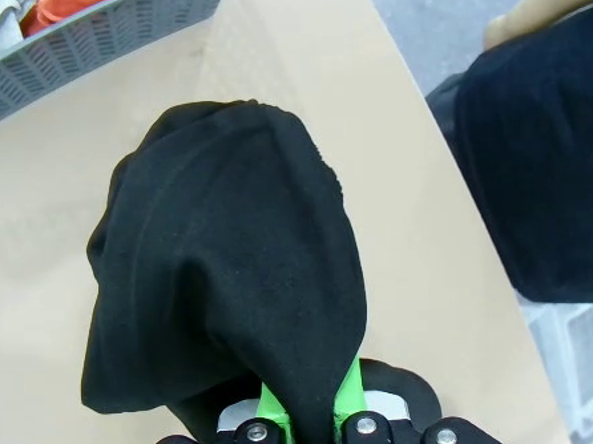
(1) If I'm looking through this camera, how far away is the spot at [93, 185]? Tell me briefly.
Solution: Maybe 0.401 m.
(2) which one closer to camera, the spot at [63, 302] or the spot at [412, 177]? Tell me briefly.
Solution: The closer one is the spot at [63, 302].
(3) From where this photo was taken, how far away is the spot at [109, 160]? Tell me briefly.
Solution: About 0.406 m.
